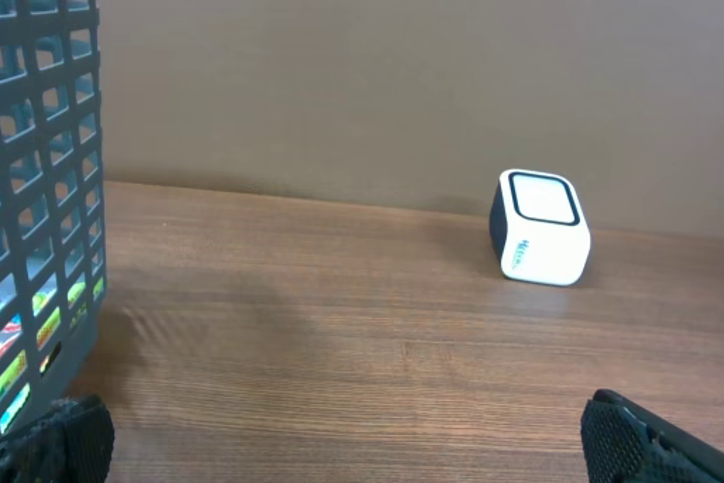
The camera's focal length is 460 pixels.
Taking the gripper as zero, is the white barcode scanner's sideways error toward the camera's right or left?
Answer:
right
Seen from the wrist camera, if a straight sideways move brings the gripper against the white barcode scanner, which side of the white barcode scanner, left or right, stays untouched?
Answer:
right
